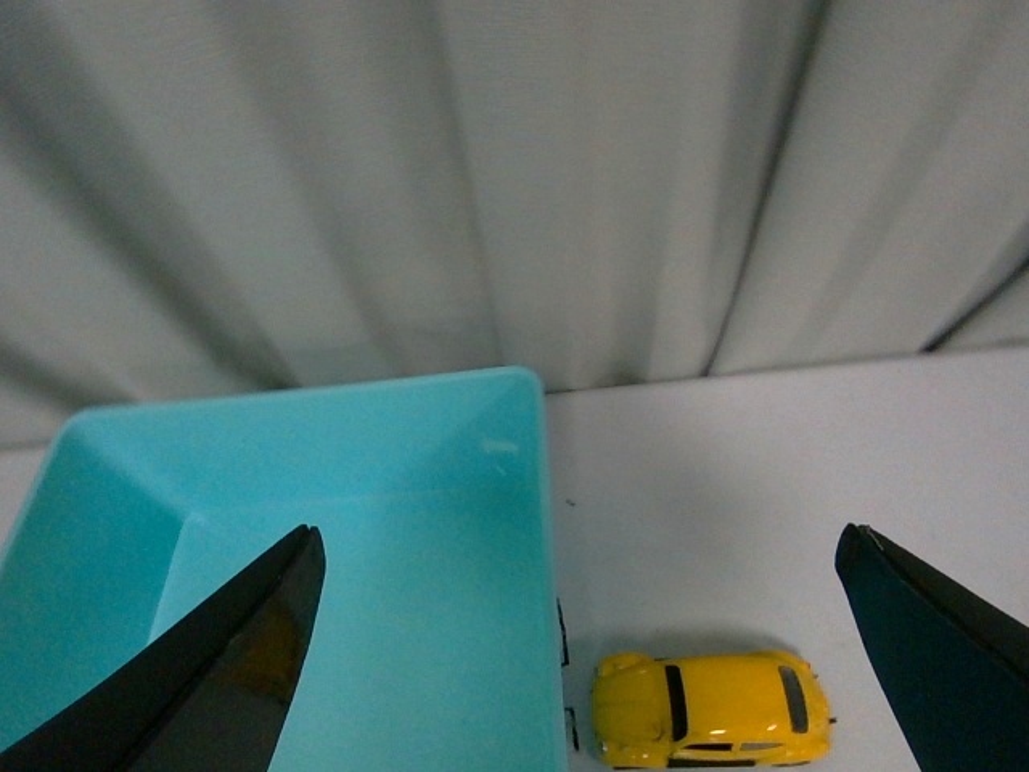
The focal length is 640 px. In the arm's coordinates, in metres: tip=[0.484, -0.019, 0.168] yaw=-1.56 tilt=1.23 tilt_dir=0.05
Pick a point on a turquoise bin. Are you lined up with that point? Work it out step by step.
Turquoise bin: at (420, 473)
Where the gripper would land, going straight down: below the picture
Error right in the picture: about -0.080 m
Error up in the picture: about 0.152 m
Picture right, in the arm's axes = (cos(yaw), sin(yaw)) = (cos(-1.56), sin(-1.56)) = (0.011, -1.000)
Picture up, in the arm's axes = (-sin(yaw), cos(yaw)) = (1.000, 0.011)
Move = error right * picture right + error up * picture up = -0.080 * (0.011, -1.000) + 0.152 * (1.000, 0.011) = (0.151, 0.082) m
Goal = tip + move = (0.484, -0.019) + (0.151, 0.082) = (0.635, 0.063) m
Length of the move = sqrt(0.151^2 + 0.082^2) = 0.172 m
Lined up (within 0.02 m)? 0.172 >= 0.02, so no
